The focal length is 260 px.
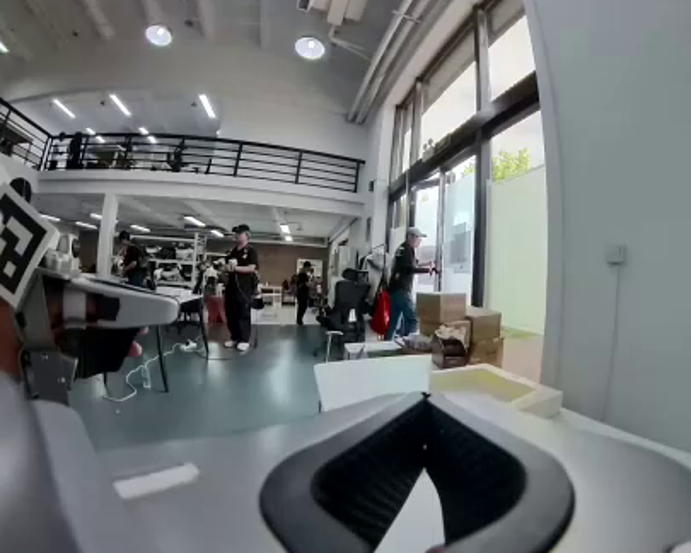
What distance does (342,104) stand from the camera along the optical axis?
196.78 inches

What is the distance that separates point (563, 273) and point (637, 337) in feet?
1.516

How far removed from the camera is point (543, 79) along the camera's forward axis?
3.227ft

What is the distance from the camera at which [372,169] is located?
4.556 metres

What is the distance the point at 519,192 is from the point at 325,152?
4412 mm

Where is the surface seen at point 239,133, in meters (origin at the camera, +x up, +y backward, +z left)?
(2.778, -4.919, 2.258)

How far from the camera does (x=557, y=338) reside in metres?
0.945

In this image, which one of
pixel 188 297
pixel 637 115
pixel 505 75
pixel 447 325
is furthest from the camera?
pixel 188 297

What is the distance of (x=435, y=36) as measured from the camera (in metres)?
2.615

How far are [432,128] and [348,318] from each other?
2785 mm

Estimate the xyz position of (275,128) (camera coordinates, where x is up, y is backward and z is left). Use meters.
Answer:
(2.940, -4.995, 1.556)

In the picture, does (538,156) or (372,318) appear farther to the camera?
(372,318)

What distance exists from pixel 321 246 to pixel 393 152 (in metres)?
3.164

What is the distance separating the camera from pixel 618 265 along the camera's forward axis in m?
0.664

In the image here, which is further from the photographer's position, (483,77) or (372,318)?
(372,318)

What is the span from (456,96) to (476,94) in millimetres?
646

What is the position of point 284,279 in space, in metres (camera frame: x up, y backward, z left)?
(-0.066, -6.739, 1.551)

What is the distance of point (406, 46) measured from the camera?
3.115m

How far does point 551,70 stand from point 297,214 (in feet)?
18.230

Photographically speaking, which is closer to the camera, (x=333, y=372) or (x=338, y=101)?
(x=333, y=372)

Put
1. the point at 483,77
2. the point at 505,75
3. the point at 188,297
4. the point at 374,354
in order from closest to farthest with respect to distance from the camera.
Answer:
the point at 374,354
the point at 505,75
the point at 483,77
the point at 188,297

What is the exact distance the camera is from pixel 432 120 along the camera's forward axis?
3.136 metres

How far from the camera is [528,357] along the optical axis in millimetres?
1467
